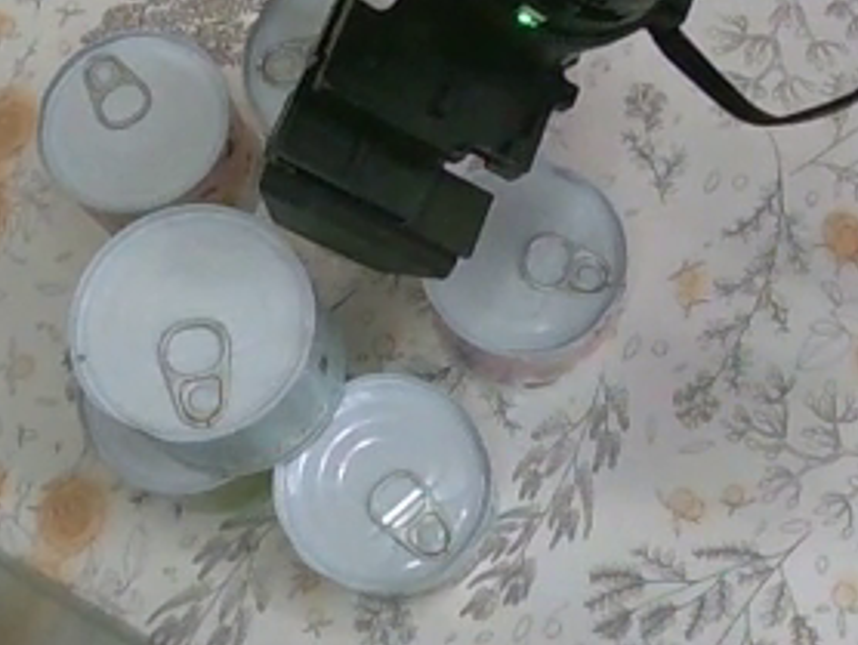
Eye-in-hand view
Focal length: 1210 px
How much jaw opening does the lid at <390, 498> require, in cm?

Something like 6.5 cm.

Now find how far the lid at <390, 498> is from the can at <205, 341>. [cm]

My estimate is 8.9 cm.

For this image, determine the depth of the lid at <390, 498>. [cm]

Approximately 41.0 cm.

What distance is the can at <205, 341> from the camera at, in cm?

That's 36.4 cm.

